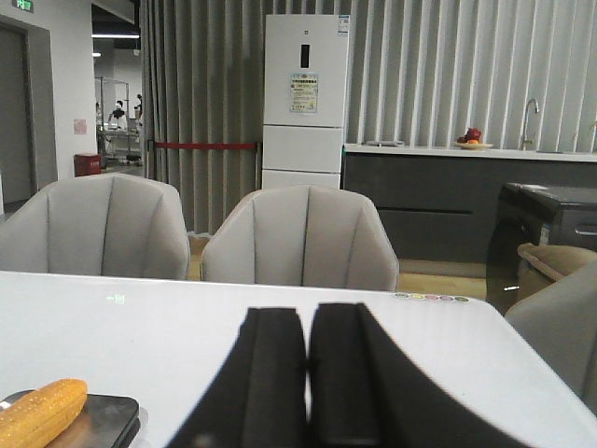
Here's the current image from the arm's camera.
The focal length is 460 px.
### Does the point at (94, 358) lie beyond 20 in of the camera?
yes

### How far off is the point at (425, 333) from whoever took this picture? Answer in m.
Roughly 0.727 m.

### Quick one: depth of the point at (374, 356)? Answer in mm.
87 mm, roughly.

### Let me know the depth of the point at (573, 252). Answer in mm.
1511 mm or so.

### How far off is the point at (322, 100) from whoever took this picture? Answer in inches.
That's 125.0 in.

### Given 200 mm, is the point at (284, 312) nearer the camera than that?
yes

